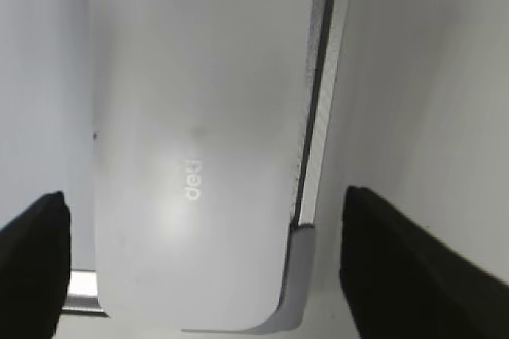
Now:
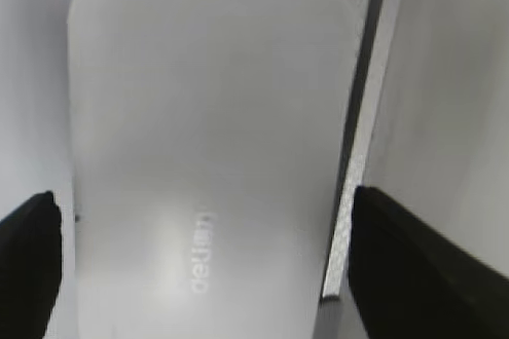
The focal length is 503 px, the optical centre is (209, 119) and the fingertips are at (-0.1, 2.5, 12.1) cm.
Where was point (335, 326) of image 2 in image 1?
[310, 251]
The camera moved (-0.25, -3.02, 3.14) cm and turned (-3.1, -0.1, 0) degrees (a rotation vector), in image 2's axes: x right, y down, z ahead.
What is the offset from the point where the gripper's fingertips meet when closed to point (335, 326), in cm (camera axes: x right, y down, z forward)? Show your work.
Same point in image 1: (310, 251)
Lens distortion: small
Without the rotation = (310, 251) rotated by (3.1, 0.1, 0) degrees = (310, 222)
Disparity in y = 222 - 326 = -104 px
Pixels from centre = 222 - 119 = 103 px
Depth = (focal length × move down - pixels from centre × move ahead) / disparity = (503 × (-3.02) - 103 × 3.14) / (-104) = (-1519.06 - 323.42) / (-104) = -1842.48 / (-104) = 17.7 cm
Right of the camera = (x - centre x) × depth / focal length = (335 - 209) × 17.7 / 503 = 4.4 cm
Down from the camera = (y - centre y) × depth / focal length = (326 - 119) × 17.7 / 503 = 7.3 cm
Offset = (right, down, depth) - fingertips = (4.4, 7.3, 17.7) - (-0.1, 2.5, 12.1) = (4.5, 4.8, 5.6) cm
If I closed now, would that point be between the fingertips? no
